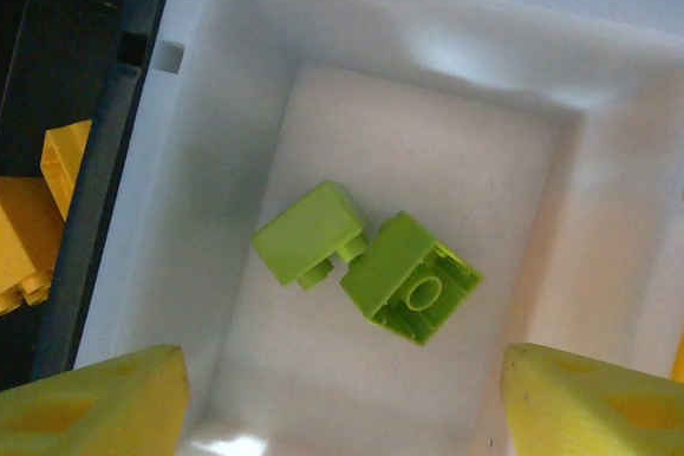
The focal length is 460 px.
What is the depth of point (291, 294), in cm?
17.6
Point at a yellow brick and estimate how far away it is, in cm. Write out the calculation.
Pixel: (10, 226)
Opposite edges: (9, 177), (9, 311)
Apparent size = 311 − 177 = 134 px
Actual size ≈ 4.8 cm
Distance from the camera = focal length × actual size ÷ apparent size = 460 × 4.8 ÷ 134 = 16.5 cm
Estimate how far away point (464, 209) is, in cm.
16.7
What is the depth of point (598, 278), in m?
0.11
